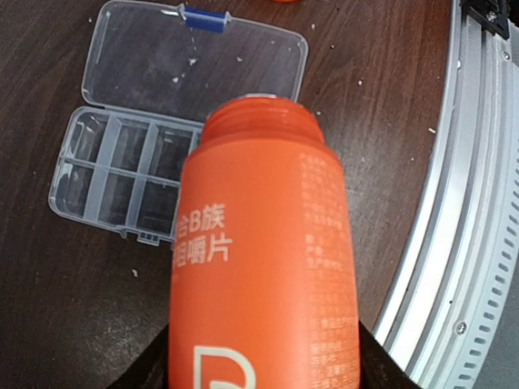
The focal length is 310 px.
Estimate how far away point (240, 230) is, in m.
0.066
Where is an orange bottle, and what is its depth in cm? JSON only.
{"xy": [264, 316], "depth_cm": 5.7}
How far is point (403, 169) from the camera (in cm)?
19.9
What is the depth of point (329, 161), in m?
0.083
